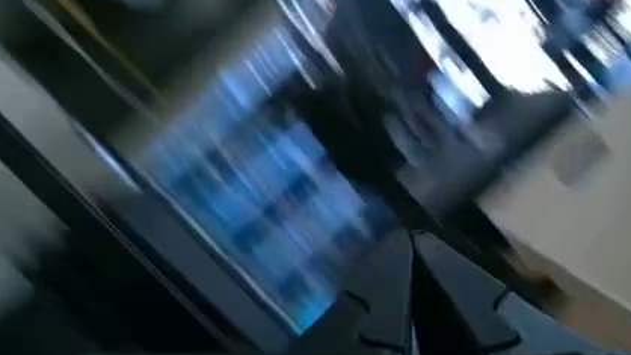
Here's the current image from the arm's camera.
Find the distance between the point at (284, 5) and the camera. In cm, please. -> 322.0 centimeters
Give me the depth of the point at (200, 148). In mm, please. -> 3406 millimeters
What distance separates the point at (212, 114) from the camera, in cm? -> 337.7 centimeters
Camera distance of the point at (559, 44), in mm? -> 2882 millimeters
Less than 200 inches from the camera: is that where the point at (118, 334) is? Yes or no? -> yes
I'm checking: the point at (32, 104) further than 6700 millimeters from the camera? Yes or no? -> no
